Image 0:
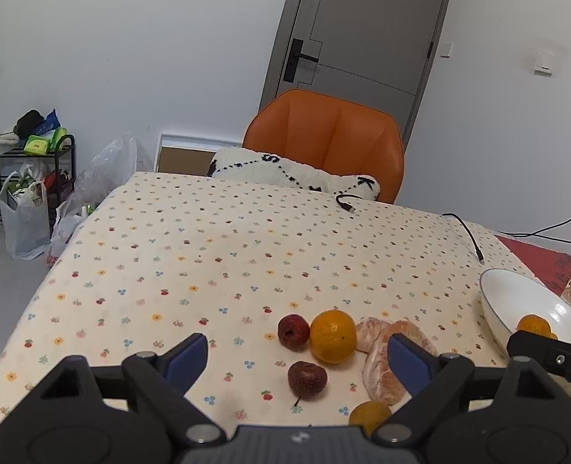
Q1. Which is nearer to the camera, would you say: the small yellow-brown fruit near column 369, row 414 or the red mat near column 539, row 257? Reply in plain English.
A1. Checking the small yellow-brown fruit near column 369, row 414 against the red mat near column 539, row 257, the one with less depth is the small yellow-brown fruit.

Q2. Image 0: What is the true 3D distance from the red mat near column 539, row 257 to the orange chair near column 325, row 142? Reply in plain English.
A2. The orange chair near column 325, row 142 lies at a distance from the red mat near column 539, row 257 of about 27.3 inches.

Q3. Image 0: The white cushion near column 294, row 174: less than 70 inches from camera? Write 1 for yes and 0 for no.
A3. 1

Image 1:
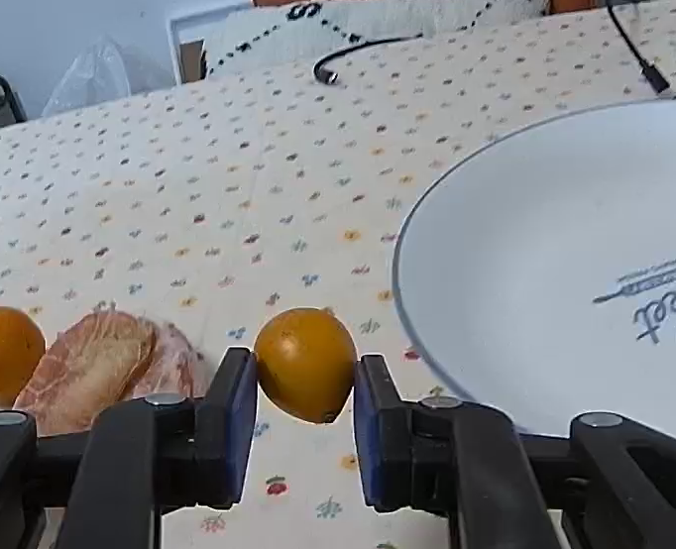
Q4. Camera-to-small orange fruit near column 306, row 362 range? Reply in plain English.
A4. The small orange fruit near column 306, row 362 appears at a camera distance of 5.5 inches.

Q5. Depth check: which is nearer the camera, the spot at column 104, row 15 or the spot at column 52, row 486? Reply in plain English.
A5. The nearer to the camera, of the spot at column 104, row 15 and the spot at column 52, row 486, is the spot at column 52, row 486.

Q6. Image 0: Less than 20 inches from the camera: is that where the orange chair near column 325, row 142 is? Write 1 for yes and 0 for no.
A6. 0

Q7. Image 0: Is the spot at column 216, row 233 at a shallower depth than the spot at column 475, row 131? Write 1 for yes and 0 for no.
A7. 1

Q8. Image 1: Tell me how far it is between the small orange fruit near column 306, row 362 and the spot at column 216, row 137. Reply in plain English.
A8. The direct distance between the small orange fruit near column 306, row 362 and the spot at column 216, row 137 works out to 14.8 inches.

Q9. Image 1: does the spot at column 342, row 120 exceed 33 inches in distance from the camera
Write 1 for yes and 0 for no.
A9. 0

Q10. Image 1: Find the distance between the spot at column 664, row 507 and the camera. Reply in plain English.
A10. Seen from the camera, the spot at column 664, row 507 lies at a depth of 2.7 inches.

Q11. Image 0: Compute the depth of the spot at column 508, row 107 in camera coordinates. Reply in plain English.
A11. In camera coordinates, the spot at column 508, row 107 has a depth of 41.9 inches.

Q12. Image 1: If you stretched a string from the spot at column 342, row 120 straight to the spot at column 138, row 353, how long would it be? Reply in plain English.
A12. Measured in 3D, the distance from the spot at column 342, row 120 to the spot at column 138, row 353 is 9.7 inches.

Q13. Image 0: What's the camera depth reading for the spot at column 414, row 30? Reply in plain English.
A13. The spot at column 414, row 30 appears at a camera distance of 58.9 inches.

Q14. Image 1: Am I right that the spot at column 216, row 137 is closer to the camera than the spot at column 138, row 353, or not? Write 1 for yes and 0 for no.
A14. 0

